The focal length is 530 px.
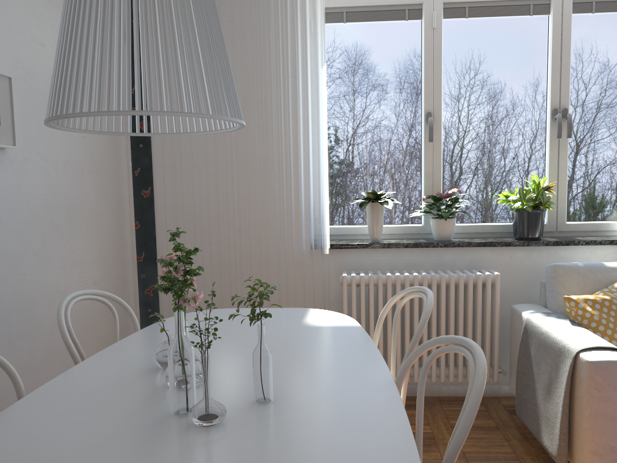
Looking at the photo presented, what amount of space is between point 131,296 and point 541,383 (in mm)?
2303

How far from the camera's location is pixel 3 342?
201 cm

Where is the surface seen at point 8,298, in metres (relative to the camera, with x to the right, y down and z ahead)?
(-1.15, 0.22, 2.05)

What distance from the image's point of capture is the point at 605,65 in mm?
3230

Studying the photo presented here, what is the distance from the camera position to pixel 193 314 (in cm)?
215

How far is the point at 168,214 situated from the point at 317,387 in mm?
2052

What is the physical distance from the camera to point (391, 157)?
11.0 ft

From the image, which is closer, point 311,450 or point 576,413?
point 311,450

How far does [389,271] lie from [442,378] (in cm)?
68

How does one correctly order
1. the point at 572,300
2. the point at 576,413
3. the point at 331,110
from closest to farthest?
the point at 576,413, the point at 572,300, the point at 331,110

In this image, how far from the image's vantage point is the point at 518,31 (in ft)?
10.6

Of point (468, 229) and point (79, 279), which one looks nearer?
point (79, 279)

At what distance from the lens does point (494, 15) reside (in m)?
3.23

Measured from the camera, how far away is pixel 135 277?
327 centimetres

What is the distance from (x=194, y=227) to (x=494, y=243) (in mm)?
1751

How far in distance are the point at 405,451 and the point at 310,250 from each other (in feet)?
7.08

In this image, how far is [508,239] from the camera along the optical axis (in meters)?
3.18

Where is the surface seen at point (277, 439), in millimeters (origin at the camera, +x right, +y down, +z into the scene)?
(-62, 398, 1073)

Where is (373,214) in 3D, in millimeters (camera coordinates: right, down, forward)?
(385, -152, 3143)

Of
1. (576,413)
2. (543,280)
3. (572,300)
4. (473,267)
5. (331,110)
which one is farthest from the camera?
(331,110)

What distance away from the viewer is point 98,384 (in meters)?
1.39

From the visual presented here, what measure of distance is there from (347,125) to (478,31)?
3.17ft

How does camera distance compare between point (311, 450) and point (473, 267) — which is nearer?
point (311, 450)
